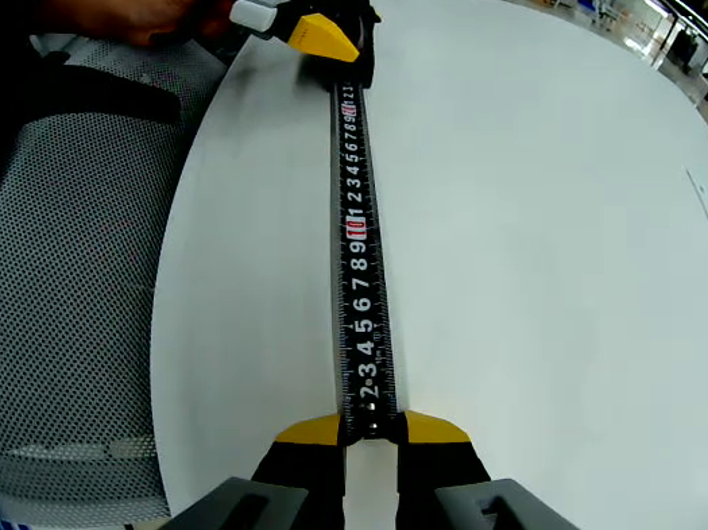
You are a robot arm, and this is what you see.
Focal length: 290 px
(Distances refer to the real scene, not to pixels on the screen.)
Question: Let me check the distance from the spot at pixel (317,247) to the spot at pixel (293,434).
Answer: Roughly 101 millimeters

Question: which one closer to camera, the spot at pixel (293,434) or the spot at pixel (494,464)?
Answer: The spot at pixel (293,434)

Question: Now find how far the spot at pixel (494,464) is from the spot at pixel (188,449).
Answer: Roughly 178 millimeters

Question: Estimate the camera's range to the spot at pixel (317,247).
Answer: Roughly 159 millimeters

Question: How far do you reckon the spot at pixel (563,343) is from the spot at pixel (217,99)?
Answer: Roughly 347 millimeters

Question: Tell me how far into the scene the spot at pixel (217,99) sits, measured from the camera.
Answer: Roughly 228 millimeters

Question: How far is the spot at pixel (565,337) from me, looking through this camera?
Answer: Roughly 127 millimeters

